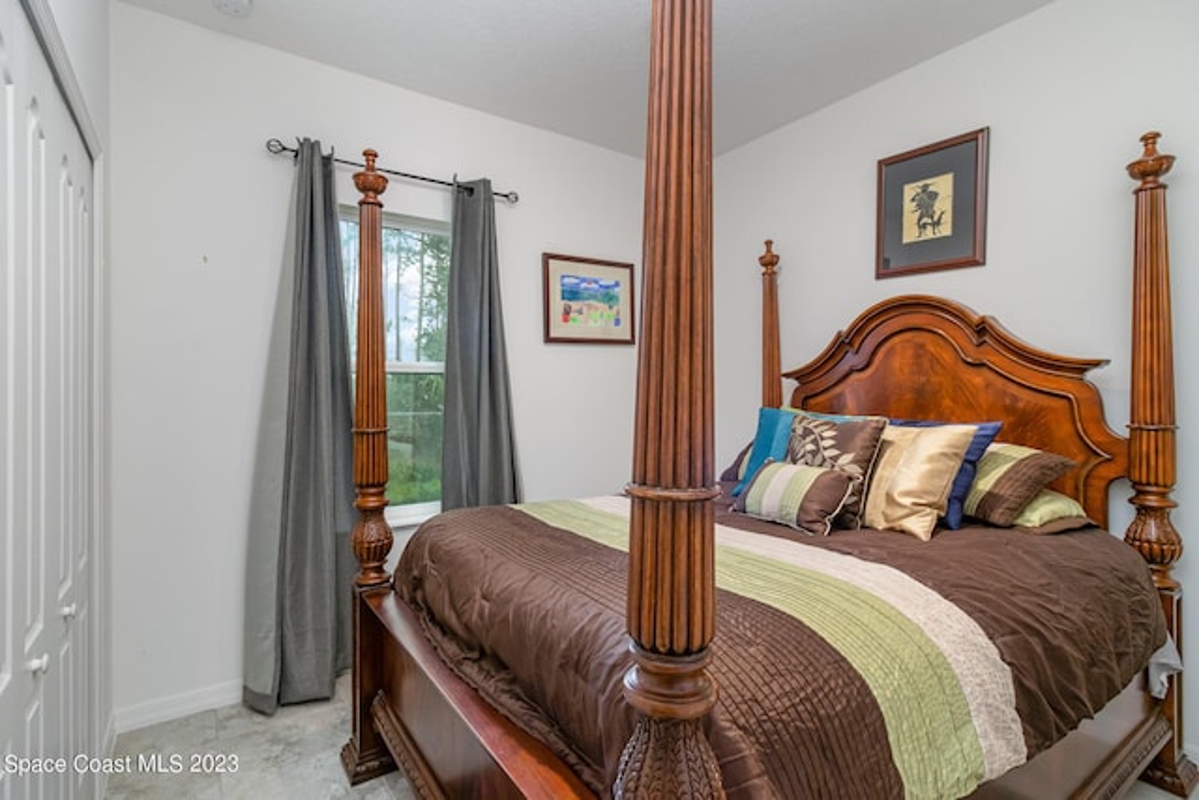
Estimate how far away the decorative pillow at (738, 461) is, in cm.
286.9
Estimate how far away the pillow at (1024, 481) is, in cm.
194.0
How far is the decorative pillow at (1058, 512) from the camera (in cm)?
189.8
